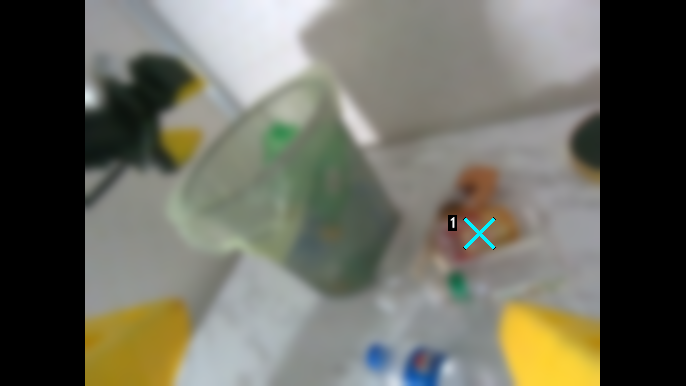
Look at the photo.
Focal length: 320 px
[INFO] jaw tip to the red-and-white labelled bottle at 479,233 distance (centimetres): 34.8
